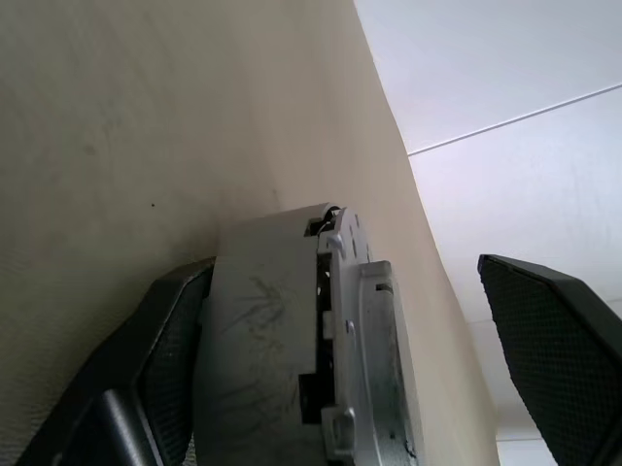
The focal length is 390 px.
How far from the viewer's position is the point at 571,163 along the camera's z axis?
663 mm

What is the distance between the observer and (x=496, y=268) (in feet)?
0.310

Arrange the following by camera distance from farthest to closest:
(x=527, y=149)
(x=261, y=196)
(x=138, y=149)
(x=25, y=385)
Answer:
(x=527, y=149)
(x=261, y=196)
(x=138, y=149)
(x=25, y=385)

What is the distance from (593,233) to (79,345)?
857 mm

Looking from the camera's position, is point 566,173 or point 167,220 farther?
point 566,173

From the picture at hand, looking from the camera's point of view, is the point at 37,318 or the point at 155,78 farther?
the point at 155,78

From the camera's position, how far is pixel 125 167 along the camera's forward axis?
96 millimetres

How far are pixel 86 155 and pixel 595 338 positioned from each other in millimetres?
106

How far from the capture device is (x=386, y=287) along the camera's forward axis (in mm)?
91

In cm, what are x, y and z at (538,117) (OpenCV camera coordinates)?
(38.5, -20.1, 64.0)

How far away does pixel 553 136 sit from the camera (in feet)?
2.127

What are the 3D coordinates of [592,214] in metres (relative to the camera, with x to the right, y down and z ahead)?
(0.517, -0.042, 0.695)

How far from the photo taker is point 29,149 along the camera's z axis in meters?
0.076

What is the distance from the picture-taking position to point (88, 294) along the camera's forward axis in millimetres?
80

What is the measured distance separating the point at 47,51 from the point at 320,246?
2.96 inches

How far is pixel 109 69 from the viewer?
0.326ft

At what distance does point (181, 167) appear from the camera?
114 mm

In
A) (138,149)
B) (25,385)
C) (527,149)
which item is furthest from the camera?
(527,149)

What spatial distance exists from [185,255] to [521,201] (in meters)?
0.743

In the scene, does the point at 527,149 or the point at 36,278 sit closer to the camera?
the point at 36,278

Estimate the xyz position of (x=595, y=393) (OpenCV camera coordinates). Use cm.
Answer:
(4.7, 2.6, 6.2)

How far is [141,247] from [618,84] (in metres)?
0.732

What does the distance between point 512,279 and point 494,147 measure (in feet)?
2.212
